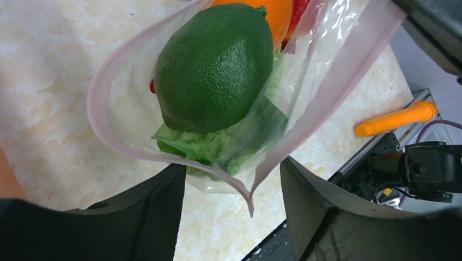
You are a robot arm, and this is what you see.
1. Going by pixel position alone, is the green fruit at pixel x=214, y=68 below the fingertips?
no
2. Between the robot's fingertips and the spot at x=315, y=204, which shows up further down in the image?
the spot at x=315, y=204
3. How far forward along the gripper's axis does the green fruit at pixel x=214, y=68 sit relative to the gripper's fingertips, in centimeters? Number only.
1.1
